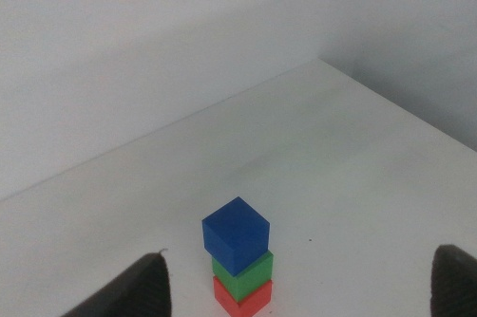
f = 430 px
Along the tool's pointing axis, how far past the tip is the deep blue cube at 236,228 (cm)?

28.1 centimeters from the fingertips.

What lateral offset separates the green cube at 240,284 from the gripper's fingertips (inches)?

2.0 inches to the left.

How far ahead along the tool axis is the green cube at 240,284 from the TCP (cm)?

Looks like 28.4 centimeters.

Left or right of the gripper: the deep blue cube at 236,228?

It's left for the deep blue cube at 236,228.

